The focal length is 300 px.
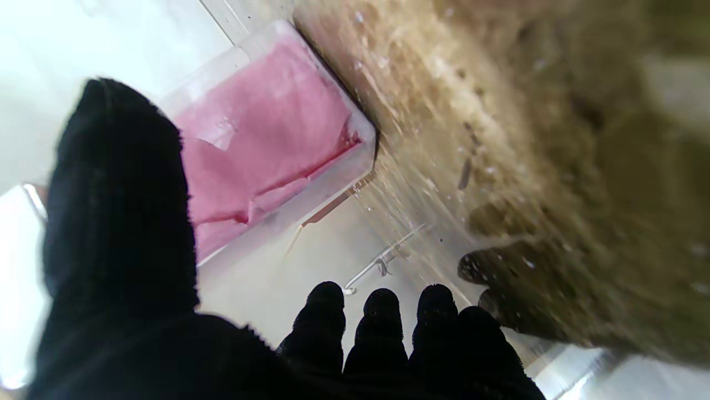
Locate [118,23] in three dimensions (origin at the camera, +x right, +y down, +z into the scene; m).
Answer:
(-0.414, -0.311, 0.512)

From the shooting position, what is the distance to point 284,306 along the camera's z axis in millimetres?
571

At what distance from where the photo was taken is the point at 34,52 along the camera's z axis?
49.5cm

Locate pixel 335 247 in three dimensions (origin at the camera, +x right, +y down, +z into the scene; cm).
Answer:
(-4.6, 8.2, 58.5)

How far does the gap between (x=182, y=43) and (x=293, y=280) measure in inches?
18.41

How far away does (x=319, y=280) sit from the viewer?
0.582 metres

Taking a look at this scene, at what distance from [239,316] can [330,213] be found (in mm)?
253

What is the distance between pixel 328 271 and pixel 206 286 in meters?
0.220

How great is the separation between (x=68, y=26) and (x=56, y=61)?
0.063m

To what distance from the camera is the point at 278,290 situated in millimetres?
569

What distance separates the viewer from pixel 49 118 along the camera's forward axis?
50.0 cm

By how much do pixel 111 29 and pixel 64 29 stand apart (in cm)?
7.3

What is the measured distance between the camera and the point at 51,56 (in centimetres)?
49.9

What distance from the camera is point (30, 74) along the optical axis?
49.5 centimetres

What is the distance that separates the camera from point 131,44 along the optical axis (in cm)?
51.7

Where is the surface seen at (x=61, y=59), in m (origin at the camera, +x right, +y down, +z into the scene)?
(-0.503, -0.244, 0.502)

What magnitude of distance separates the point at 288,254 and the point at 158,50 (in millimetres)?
424

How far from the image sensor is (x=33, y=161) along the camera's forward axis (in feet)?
1.630
